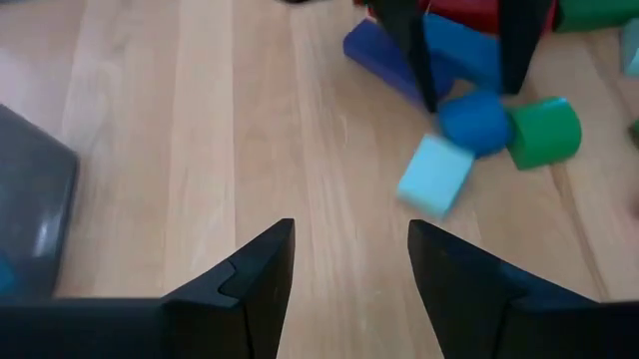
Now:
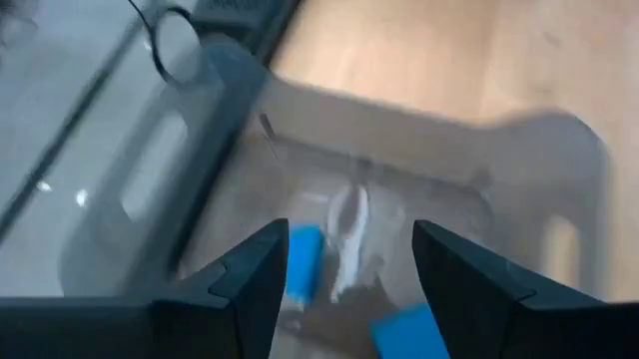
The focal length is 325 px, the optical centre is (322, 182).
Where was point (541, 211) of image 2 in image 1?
[12, 145]
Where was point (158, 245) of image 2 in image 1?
out of view
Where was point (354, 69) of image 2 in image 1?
out of view
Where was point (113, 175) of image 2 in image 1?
out of view
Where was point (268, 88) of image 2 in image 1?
out of view
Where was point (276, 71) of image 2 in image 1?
out of view
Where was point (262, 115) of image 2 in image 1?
out of view
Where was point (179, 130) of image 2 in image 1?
out of view
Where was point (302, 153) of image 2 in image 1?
out of view
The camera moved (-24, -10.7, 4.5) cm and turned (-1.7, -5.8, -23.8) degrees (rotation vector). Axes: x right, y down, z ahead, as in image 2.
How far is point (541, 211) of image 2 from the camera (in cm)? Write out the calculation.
Match in image 1: (12, 145)
Lens distortion: small
With the camera's turn undone = (12, 145) rotated by (1.7, 5.8, 23.8) degrees = (105, 32)
Disparity in x = 105 − 541 = -436 px
Pixels from centre = 105 − 322 = -217 px
Depth = (focal length × move right − pixels from centre × move ahead) / disparity = (325 × (-24) − (-217) × 4.5) / (-436) = (-7800 − (-976.5)) / (-436) = -6823.5 / (-436) = 15.7 cm
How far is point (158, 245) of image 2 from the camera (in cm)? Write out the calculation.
Match in image 1: out of view, so can't triangulate
Estimated depth ≈ 18.9 cm
